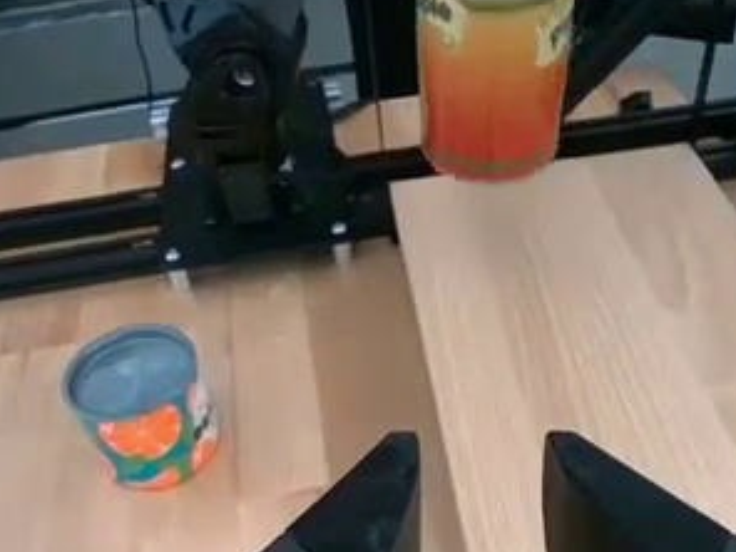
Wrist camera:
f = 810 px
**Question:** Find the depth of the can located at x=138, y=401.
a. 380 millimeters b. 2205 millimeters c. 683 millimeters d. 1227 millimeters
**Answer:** a

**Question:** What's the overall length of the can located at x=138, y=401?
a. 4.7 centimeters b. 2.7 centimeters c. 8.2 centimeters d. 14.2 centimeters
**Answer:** c

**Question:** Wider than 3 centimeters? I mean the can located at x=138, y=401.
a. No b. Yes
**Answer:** b

